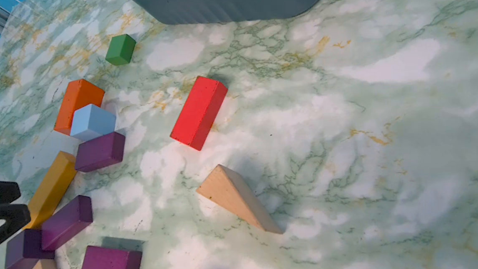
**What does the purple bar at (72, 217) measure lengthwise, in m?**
I'd say 0.067 meters.

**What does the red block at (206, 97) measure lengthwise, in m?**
I'd say 0.059 meters.

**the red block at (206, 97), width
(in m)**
That'd be about 0.030 meters.

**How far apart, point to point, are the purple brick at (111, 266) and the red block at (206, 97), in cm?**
Approximately 15.6 centimeters.

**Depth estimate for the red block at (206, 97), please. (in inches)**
9.7 inches.

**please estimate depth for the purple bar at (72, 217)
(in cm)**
28.1 centimeters.

